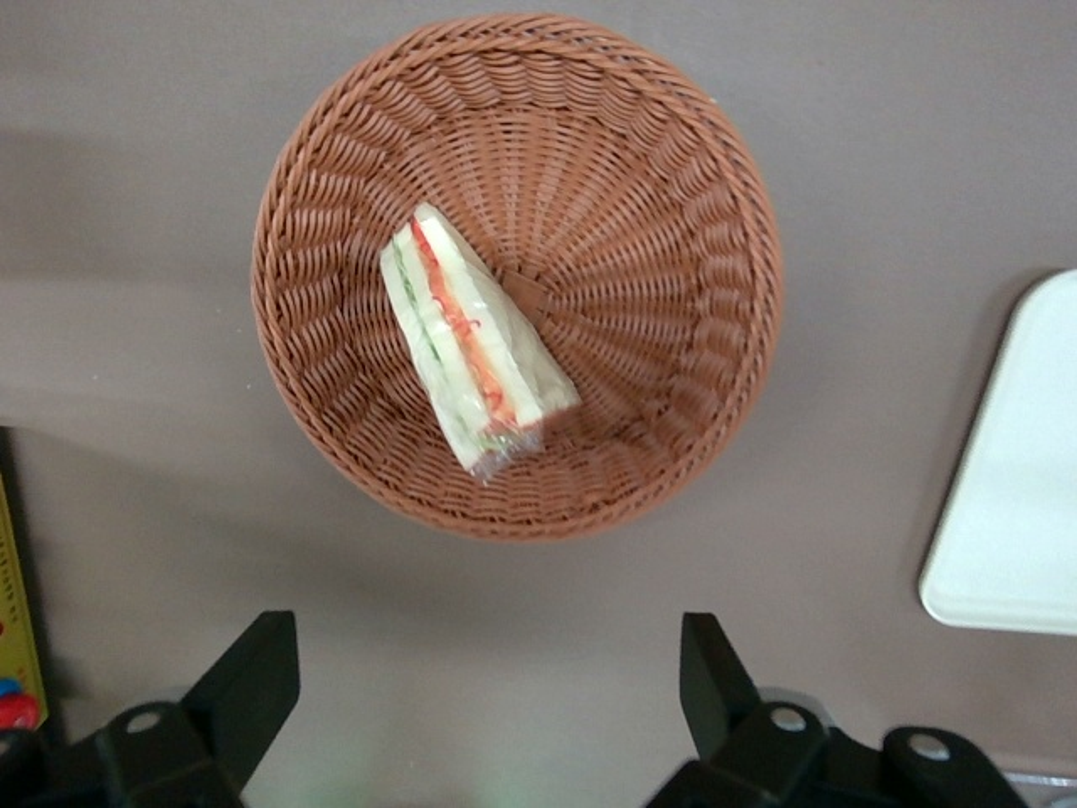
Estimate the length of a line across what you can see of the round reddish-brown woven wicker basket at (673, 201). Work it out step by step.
Physical size ≈ 28.9 cm
Edge pixels: (253, 277), (781, 277)
Apparent size = 781 − 253 = 528 px
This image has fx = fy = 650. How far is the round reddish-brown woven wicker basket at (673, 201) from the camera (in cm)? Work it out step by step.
Depth = focal length × physical size ÷ apparent size = 650 × 28.9 ÷ 528 = 35.6 cm
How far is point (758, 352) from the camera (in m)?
0.367
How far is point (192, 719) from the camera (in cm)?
11.0
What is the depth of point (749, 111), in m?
0.372
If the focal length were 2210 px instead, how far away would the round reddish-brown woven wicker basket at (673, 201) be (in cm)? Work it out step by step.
Depth = focal length × physical size ÷ apparent size = 2210 × 28.9 ÷ 528 = 121.0 cm
